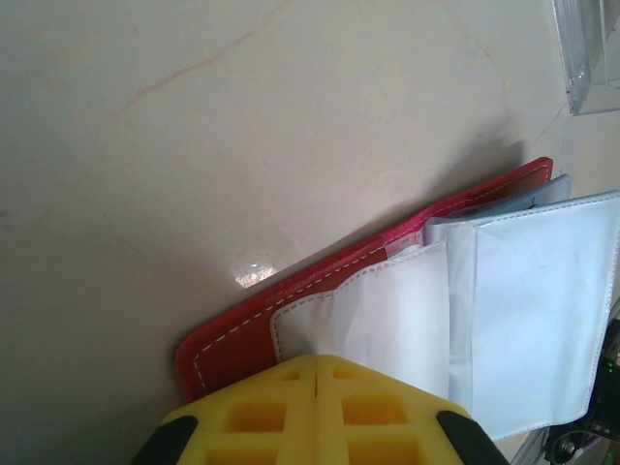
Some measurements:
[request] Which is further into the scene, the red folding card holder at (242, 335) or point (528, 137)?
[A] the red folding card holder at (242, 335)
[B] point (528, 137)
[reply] B
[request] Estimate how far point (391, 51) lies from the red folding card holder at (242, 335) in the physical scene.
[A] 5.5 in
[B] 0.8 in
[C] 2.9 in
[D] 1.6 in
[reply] C
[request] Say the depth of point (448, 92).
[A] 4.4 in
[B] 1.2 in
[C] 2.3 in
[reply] A
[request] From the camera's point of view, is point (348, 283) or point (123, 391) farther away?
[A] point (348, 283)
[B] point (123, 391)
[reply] A
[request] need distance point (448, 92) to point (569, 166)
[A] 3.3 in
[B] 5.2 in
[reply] B
